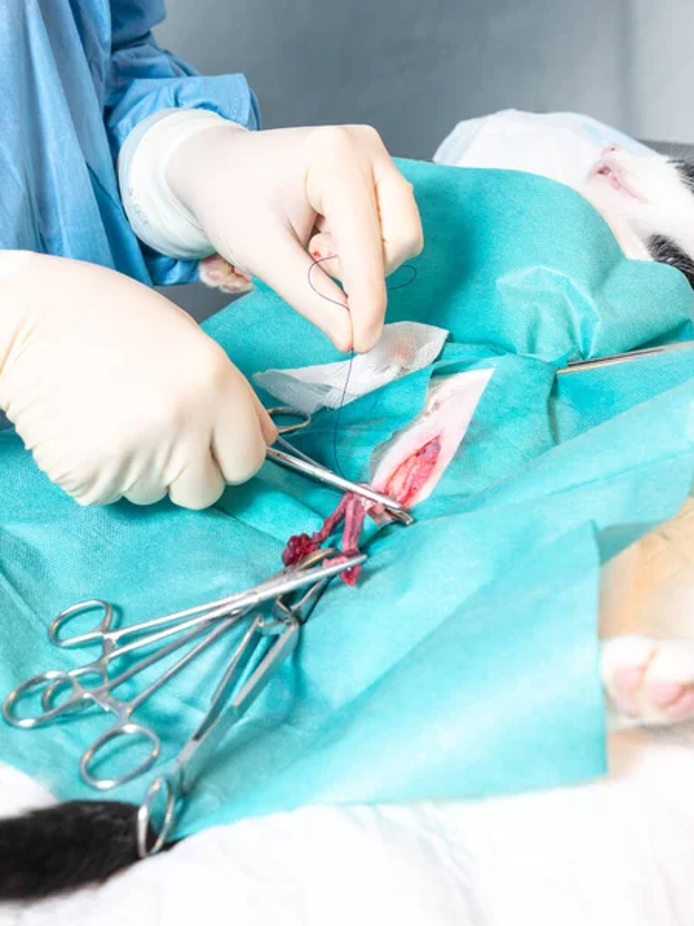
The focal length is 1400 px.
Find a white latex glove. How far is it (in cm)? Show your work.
Position in the image: (276, 210)
Endpoints: (125, 152), (409, 256)
Span in the image = sqrt((409 - 125)^2 + (256 - 152)^2) = 302 px
Real span: about 14.4 cm
Depth = focal length * real span / span in the image = 1400 * 14.4 / 302 = 66.8 cm
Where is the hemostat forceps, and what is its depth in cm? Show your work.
Position in the image: (230, 701)
Endpoints: (138, 849), (329, 550)
Span in the image = sqrt((329 - 138)^2 + (849 - 550)^2) = 355 px
Real span: about 13.6 cm
Depth = focal length * real span / span in the image = 1400 * 13.6 / 355 = 53.6 cm
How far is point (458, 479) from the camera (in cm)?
62.8
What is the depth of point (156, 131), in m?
0.77
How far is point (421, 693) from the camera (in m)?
0.49
